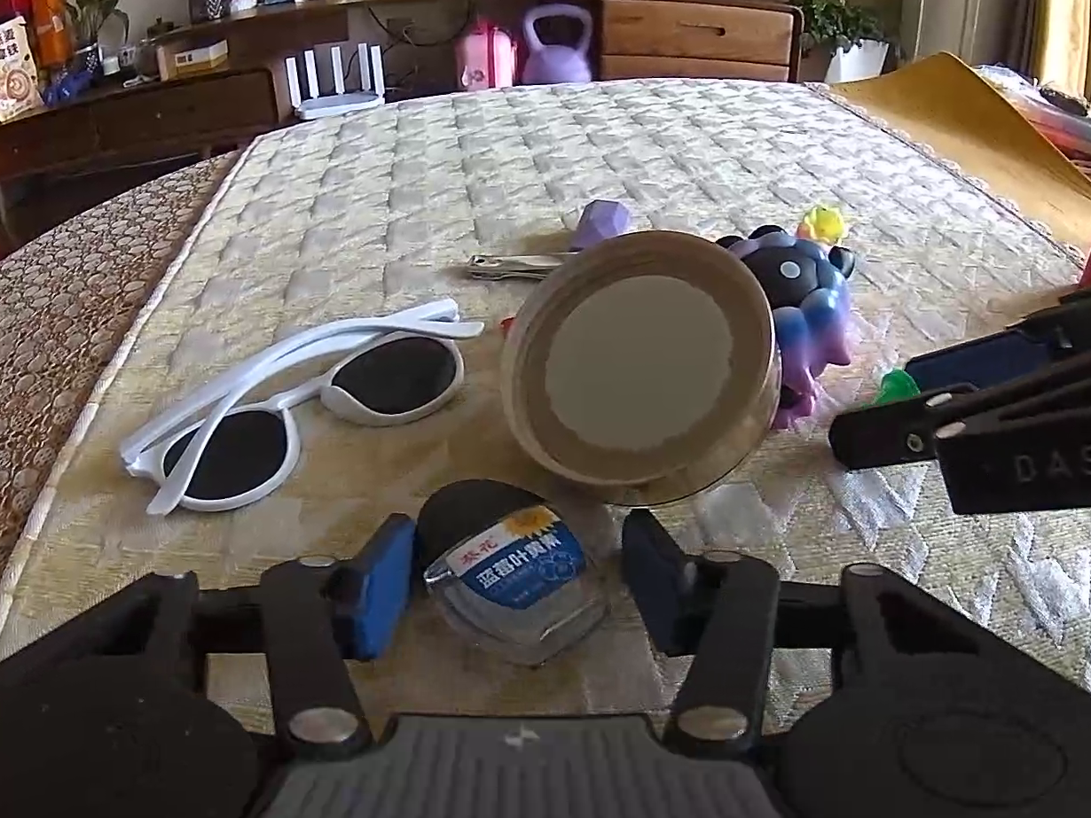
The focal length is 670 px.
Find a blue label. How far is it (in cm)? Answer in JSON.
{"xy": [518, 579], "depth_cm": 13.9}
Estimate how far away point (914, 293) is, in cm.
27.0
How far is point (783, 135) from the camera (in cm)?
45.0
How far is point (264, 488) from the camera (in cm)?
18.2
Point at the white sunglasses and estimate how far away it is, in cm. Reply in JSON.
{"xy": [232, 455], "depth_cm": 18.8}
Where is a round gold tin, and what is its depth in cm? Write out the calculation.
Position in the image: (647, 366)
Edge pixels: (500, 392), (774, 345)
Size in pixels = sqrt((774 - 500)^2 + (392 - 345)^2) = 278 px
Physical size: about 7.5 cm
Distance from the camera = focal length * physical size / size in pixels = 670 * 7.5 / 278 = 18.1 cm
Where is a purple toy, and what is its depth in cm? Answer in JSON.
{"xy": [815, 322], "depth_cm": 18.4}
